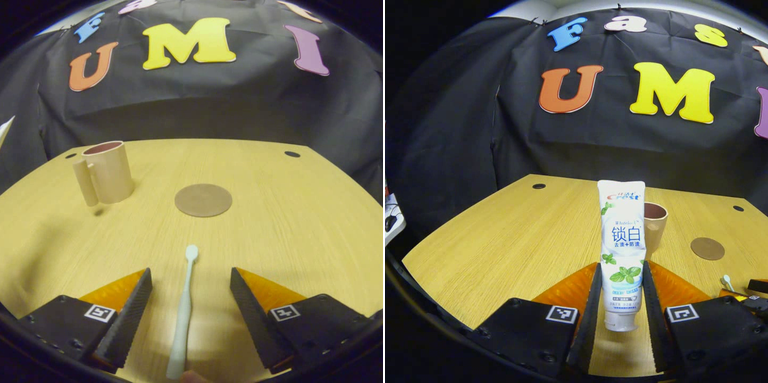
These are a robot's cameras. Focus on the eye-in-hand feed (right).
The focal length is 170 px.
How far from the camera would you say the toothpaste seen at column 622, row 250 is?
The toothpaste seen at column 622, row 250 has a depth from the camera of 12.0 centimeters.
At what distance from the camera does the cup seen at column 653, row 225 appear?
Relative to the camera, the cup seen at column 653, row 225 sits at a depth of 27.0 centimeters.
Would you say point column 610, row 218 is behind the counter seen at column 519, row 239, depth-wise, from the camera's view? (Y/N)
N.
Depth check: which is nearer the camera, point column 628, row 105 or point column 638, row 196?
Between point column 628, row 105 and point column 638, row 196, the one that comes first in depth is point column 638, row 196.
